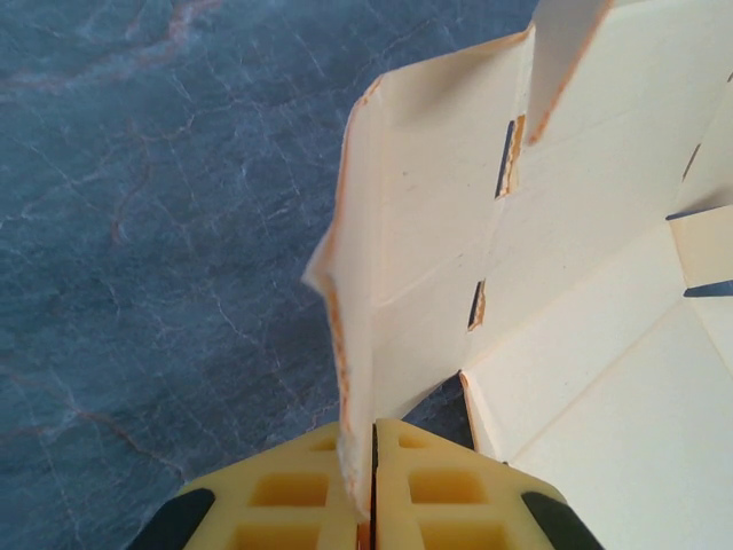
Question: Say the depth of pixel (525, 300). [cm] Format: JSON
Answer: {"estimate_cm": 15.7}

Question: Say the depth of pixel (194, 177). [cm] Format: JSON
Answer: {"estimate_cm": 15.3}

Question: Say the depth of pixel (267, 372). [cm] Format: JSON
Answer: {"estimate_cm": 14.3}

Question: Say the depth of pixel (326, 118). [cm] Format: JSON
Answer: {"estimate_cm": 18.1}

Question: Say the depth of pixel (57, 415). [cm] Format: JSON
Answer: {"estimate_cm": 11.9}

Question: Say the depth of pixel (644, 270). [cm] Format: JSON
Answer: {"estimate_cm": 20.6}

